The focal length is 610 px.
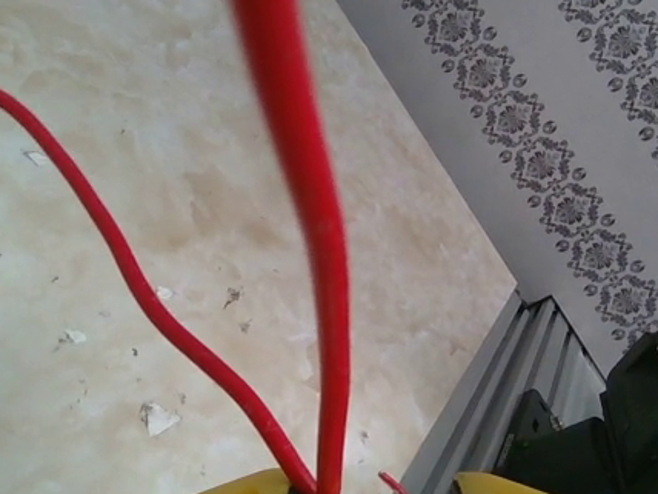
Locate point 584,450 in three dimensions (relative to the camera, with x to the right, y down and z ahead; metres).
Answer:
(0.162, 0.128, 0.364)

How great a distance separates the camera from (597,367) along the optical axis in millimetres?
676

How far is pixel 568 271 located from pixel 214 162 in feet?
1.548

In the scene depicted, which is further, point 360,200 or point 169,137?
point 360,200

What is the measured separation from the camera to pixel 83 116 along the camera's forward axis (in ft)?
0.931

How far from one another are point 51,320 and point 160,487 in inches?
2.77

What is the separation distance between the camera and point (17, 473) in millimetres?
185

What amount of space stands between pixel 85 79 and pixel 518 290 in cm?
53.7

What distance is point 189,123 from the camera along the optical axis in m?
0.339

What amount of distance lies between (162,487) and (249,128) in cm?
23.2

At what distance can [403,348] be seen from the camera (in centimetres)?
38.5

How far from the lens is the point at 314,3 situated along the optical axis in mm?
581

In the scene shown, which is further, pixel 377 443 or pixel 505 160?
pixel 505 160

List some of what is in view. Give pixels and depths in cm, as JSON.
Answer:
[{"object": "bench", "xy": [14, 367], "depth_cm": 20.1}]

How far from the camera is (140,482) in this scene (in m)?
0.211

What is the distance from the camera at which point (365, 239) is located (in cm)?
42.0

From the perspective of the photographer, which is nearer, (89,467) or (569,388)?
(89,467)

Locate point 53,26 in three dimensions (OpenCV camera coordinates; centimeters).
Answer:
(-13.0, -10.3, 29.9)
